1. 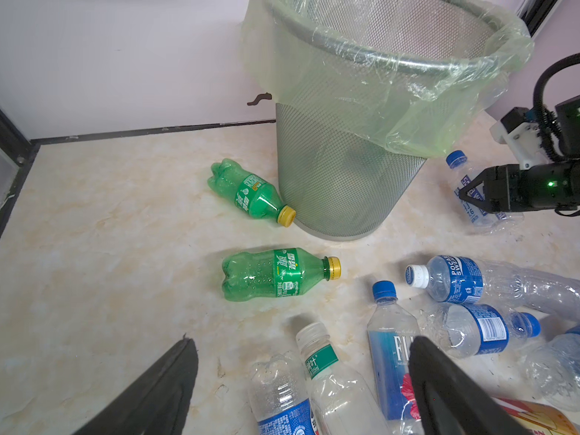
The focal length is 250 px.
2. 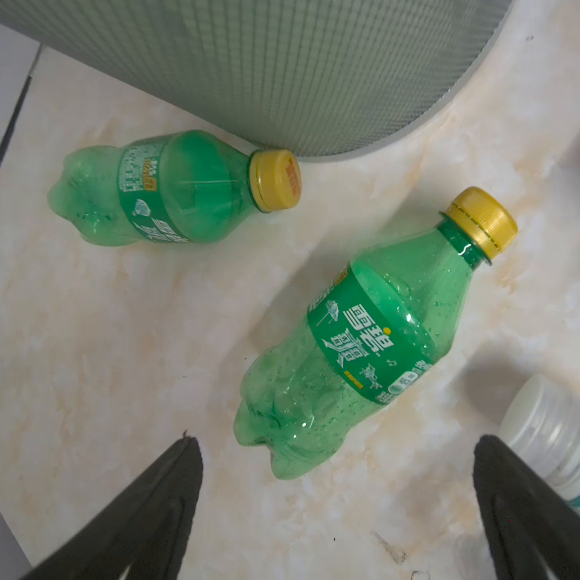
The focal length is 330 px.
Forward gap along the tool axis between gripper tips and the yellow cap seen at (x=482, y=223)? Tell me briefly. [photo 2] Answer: 2.7 inches ahead.
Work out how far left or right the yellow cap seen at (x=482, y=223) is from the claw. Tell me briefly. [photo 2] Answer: I'd say 2.5 inches right.
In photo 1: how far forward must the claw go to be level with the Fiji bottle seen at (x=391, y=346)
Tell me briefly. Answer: Close to 5.2 inches.
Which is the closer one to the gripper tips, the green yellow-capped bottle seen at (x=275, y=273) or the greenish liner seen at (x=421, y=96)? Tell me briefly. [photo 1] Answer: It's the greenish liner.
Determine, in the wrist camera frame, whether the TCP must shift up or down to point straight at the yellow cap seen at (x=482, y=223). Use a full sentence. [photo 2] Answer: It has to go up to point at the yellow cap seen at (x=482, y=223).
